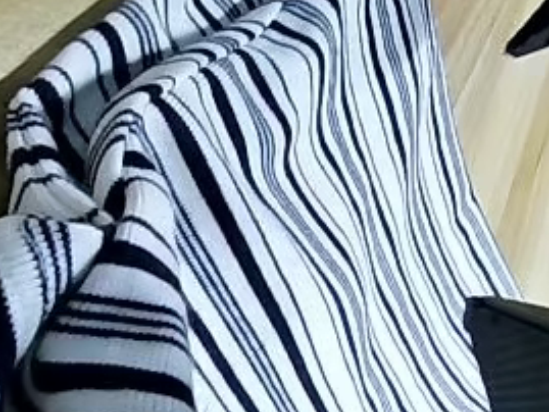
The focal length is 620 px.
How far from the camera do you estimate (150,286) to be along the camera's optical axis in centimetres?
8.7

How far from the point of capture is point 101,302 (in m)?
0.084

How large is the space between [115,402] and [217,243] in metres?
0.064

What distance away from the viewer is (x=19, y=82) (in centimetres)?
11.5

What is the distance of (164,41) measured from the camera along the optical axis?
142 millimetres

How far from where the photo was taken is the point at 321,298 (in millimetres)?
171

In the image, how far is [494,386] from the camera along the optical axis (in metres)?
0.092

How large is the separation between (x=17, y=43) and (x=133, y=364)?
69 mm

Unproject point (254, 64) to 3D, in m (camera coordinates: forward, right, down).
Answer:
(0.154, -0.005, -0.034)

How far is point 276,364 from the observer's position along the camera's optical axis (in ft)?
0.496

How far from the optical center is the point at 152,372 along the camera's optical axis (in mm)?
80

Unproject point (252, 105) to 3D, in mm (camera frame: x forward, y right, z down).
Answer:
(152, -6, -24)

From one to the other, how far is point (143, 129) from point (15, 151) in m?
0.027

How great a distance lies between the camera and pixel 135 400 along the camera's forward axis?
7.8cm

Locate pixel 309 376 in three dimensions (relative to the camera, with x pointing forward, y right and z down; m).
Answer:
(0.162, 0.009, 0.045)
